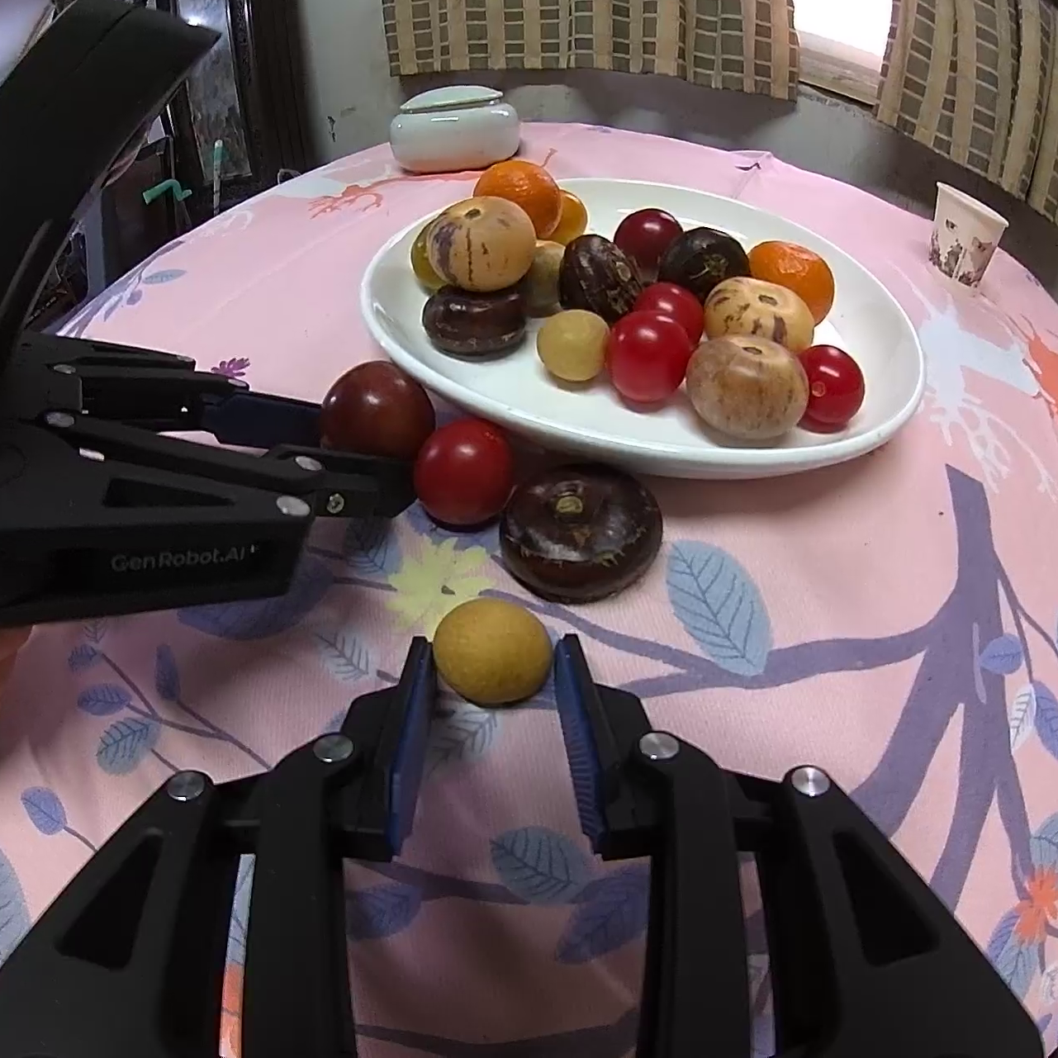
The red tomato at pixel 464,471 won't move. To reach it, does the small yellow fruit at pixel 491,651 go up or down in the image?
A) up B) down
A)
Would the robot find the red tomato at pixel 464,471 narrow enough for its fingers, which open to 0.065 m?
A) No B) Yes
B)
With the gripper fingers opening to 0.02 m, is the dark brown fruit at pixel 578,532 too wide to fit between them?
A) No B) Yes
B)
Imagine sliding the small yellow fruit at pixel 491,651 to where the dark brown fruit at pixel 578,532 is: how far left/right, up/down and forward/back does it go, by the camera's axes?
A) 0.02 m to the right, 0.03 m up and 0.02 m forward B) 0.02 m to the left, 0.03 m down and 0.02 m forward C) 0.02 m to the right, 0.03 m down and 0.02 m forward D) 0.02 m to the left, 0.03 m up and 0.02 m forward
A)
